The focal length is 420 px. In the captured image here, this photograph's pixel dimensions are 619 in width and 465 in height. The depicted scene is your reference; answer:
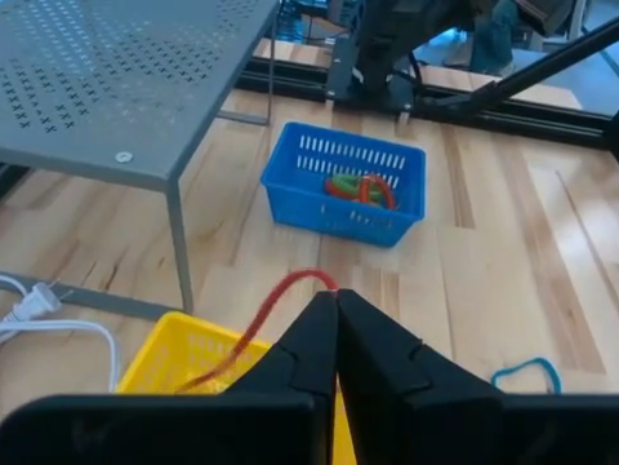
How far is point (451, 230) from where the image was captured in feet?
1.493

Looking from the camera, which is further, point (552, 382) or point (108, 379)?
point (552, 382)

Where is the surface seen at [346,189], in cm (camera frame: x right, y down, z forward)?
(3.7, -4.4, 43.0)

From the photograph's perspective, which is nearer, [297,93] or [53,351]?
[53,351]

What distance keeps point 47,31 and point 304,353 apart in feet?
1.261

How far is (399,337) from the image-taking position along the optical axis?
7.7cm

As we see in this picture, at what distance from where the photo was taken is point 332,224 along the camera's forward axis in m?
0.411

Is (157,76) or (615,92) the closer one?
(157,76)

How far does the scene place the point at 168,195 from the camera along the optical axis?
24.0cm

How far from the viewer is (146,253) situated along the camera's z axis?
15.13 inches

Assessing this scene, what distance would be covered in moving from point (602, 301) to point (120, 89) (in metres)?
0.468

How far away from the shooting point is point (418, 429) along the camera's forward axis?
0.173ft

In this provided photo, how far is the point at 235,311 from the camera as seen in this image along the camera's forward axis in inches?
13.90

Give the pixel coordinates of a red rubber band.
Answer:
(261, 314)

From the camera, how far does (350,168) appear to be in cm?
47.7

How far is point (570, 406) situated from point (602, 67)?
360.1 centimetres

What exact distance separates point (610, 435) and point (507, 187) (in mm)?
537

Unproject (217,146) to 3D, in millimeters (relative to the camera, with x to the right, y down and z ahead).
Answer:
(-113, -105, 510)
